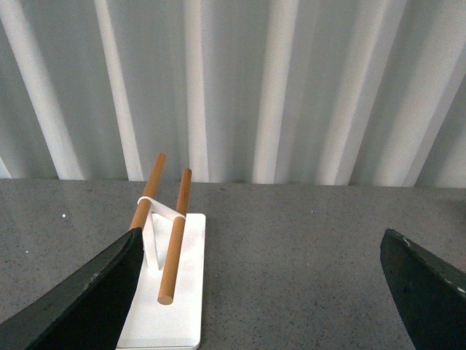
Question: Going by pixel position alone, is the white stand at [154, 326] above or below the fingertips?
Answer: Below.

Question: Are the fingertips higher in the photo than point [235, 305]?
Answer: Yes.

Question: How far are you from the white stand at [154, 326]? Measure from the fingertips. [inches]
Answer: Approximately 12.9 in.

